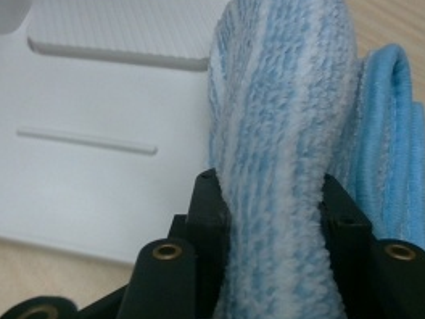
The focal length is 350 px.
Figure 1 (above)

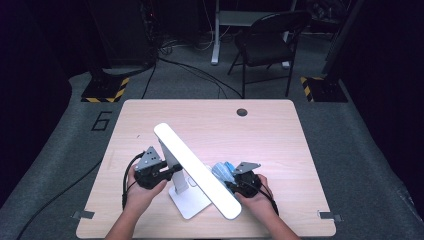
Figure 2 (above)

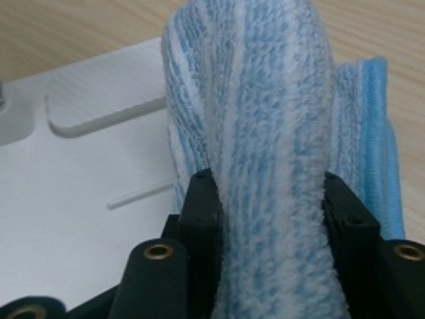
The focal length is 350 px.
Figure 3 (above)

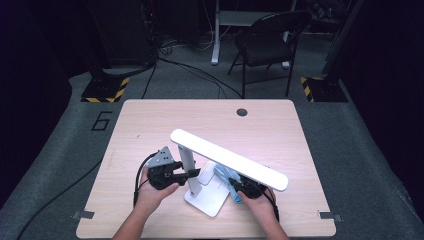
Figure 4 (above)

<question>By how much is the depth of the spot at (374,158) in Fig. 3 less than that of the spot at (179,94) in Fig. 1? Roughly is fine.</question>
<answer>49 mm.</answer>
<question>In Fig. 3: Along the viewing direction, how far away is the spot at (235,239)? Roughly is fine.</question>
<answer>Around 73 mm.</answer>
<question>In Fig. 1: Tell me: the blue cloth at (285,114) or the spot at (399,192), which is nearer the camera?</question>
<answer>The blue cloth at (285,114).</answer>
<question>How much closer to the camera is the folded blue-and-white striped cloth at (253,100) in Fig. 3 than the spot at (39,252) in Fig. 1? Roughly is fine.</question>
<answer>47 mm.</answer>
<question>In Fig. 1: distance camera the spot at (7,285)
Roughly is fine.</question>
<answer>Around 122 mm.</answer>
